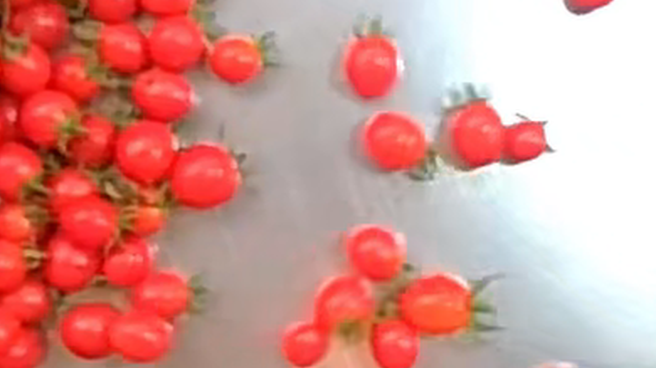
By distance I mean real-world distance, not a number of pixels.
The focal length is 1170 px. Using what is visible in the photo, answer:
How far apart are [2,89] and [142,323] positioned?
12.8 centimetres

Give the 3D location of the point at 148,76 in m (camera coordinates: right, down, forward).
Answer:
(-0.085, -0.051, 0.560)

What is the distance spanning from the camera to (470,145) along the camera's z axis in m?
0.559

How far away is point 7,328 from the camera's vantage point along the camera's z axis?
0.543m

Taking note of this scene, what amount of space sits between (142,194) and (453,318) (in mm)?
157

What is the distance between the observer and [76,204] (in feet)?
1.822

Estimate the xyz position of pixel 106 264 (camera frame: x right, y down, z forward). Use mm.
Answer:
(-103, 38, 556)

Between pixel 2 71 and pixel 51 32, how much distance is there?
0.108 ft

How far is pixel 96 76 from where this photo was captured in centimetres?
57.1

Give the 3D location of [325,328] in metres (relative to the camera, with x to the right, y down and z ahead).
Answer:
(-0.001, 0.068, 0.556)

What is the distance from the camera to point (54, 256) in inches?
21.83

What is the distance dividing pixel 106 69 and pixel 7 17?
5.4cm

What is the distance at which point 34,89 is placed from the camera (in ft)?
1.811

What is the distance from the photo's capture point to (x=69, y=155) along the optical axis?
55.0 centimetres

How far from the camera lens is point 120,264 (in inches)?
22.01

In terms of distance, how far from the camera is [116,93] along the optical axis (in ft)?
1.901

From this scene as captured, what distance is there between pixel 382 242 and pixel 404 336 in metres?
0.046

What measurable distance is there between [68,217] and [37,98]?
0.057 metres
